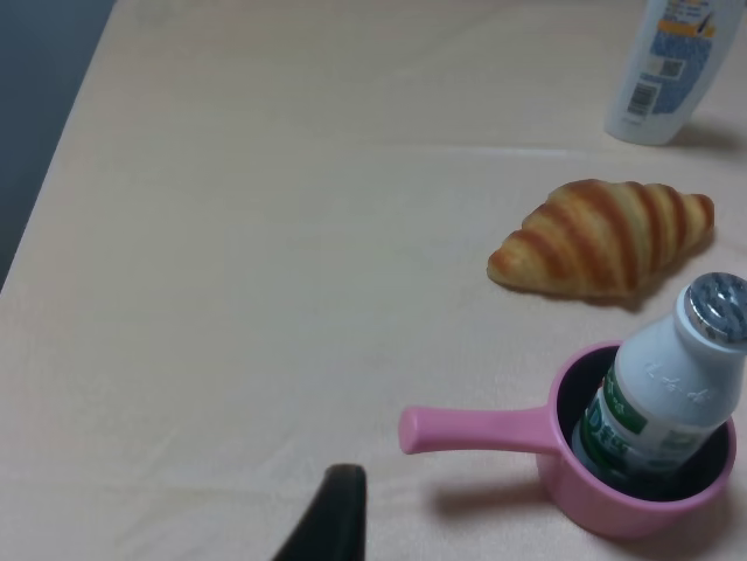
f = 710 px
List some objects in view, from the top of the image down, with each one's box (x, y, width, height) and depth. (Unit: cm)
- white bottle: [605, 0, 140, 145]; 44.0 cm
- croissant: [488, 179, 226, 119]; 39.7 cm
- white bottle: [573, 273, 174, 214]; 27.6 cm
- pink saucepan: [399, 342, 337, 197]; 31.7 cm

